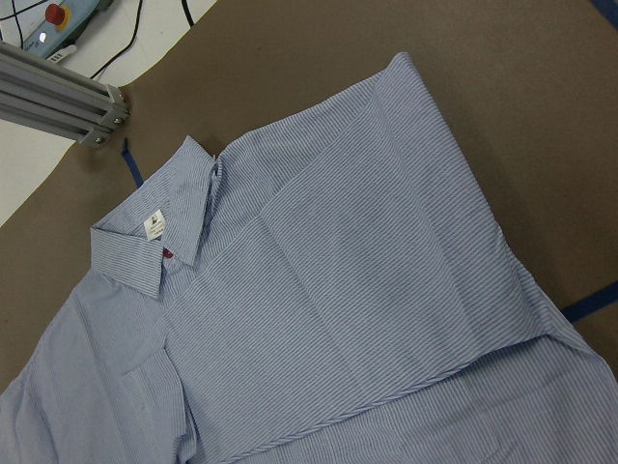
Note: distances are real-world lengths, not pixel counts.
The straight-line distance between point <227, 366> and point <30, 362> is 29.7 centimeters.
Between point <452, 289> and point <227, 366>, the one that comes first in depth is point <452, 289>.
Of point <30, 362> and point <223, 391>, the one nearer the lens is point <223, 391>.
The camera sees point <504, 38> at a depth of 31.4 centimeters.
